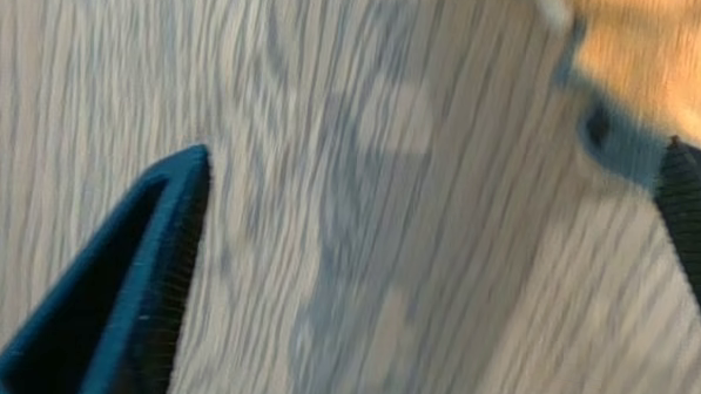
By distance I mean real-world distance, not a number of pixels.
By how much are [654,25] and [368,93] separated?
0.336 ft

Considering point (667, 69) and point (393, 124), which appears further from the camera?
point (393, 124)

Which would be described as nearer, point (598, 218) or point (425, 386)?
point (598, 218)

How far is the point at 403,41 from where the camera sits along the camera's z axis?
10.14 inches

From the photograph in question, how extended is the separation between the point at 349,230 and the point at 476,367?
7.6 cm

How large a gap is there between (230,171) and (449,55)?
0.10 meters

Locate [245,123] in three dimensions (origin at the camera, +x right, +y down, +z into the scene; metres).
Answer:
(-0.040, -0.028, 0.284)

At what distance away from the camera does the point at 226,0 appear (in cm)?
26.8

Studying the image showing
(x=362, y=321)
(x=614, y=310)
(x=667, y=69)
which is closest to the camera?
(x=667, y=69)

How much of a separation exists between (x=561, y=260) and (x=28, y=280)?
9.21 inches

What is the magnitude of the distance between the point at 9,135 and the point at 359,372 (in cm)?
17.5

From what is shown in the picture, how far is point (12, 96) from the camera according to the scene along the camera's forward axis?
30.5cm

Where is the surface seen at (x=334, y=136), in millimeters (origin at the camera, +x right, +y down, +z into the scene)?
(-7, -22, 278)

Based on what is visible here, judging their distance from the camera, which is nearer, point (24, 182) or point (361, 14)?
point (361, 14)

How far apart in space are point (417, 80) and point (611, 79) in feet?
0.22

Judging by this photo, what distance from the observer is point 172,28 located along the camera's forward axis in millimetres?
277

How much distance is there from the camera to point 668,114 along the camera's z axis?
20.3 cm

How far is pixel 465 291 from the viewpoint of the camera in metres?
0.29

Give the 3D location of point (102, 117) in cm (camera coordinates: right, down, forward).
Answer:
(-9.8, -3.1, 29.9)

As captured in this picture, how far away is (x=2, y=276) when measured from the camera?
345 mm

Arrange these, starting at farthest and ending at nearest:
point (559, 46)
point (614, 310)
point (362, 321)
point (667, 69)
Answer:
point (362, 321), point (614, 310), point (559, 46), point (667, 69)

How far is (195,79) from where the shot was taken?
0.926 ft

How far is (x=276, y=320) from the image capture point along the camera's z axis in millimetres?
316
